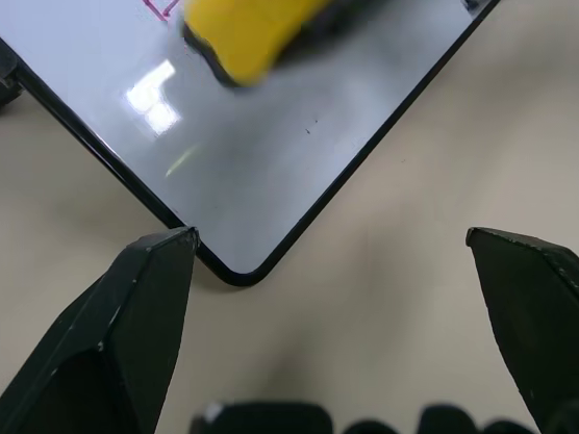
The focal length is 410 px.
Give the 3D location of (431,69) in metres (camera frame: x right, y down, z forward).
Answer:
(0.068, -0.070, 0.191)

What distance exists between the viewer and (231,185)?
14.3 centimetres

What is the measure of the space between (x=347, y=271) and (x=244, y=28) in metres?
0.10

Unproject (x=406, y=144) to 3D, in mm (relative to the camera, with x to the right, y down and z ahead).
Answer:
(57, -35, 196)

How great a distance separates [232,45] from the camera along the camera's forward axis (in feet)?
0.46

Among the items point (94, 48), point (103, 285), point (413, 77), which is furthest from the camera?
point (413, 77)

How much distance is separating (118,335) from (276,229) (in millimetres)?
91

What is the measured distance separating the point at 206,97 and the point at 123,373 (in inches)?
3.92

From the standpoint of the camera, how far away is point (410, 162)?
19.0 cm

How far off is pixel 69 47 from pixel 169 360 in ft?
0.32

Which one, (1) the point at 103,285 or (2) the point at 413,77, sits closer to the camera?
(1) the point at 103,285

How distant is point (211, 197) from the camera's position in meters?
0.14

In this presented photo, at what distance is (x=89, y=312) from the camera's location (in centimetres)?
6.4

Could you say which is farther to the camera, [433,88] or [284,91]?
[433,88]

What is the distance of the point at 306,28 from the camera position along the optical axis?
152mm

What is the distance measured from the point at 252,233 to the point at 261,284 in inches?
0.96

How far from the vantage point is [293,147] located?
0.15m

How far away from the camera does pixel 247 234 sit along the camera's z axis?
5.69 inches

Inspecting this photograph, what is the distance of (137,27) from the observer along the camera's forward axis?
0.13m

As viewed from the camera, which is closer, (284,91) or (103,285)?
(103,285)

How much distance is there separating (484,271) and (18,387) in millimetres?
93

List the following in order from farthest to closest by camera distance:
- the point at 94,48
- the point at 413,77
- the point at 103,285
the point at 413,77 → the point at 94,48 → the point at 103,285

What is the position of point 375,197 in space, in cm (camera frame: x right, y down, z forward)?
(3.8, -0.9, 18.1)
